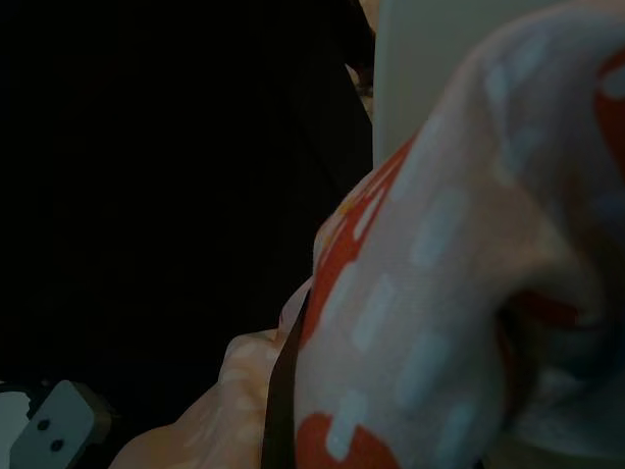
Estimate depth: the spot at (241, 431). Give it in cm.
9 cm

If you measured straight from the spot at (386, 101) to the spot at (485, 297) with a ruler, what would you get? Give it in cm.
26 cm

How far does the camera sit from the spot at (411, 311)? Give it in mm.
60 mm

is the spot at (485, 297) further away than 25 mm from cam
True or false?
True

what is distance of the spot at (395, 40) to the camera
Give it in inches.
11 in

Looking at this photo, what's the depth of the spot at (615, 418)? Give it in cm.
6 cm

